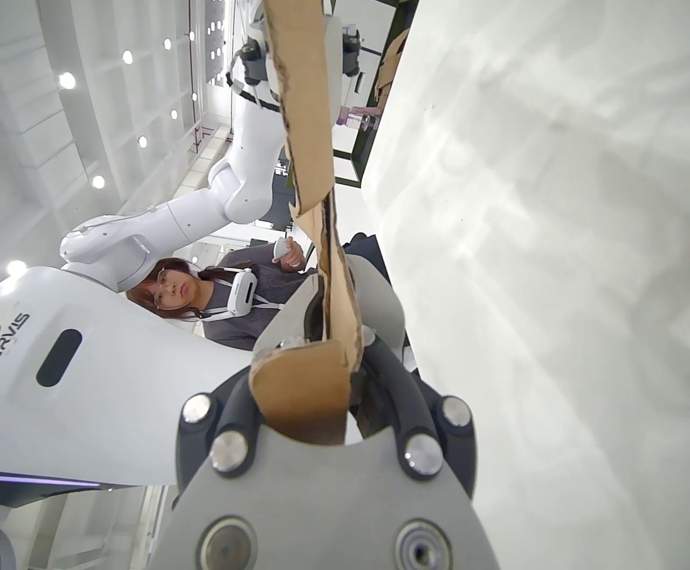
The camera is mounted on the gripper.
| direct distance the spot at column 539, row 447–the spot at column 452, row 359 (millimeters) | 120 |
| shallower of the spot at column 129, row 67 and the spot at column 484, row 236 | spot at column 484, row 236 |
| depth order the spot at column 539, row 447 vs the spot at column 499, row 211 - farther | spot at column 499, row 211 |
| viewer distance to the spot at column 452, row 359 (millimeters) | 293 |
